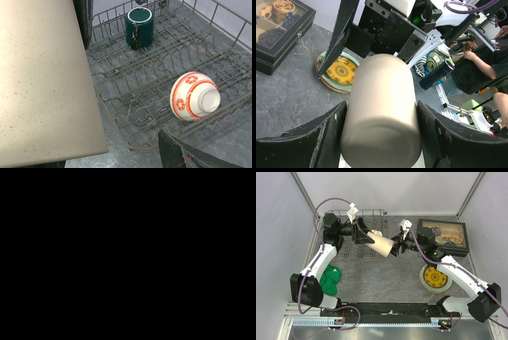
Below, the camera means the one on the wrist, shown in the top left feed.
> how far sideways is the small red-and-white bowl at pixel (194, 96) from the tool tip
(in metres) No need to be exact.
It's 0.16 metres right.
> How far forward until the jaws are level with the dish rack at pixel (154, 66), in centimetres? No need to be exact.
The dish rack at pixel (154, 66): 37 centimetres.
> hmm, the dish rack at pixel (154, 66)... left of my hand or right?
Confirmed: right.
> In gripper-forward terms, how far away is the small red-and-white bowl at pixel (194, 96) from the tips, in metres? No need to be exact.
Close to 0.18 metres.
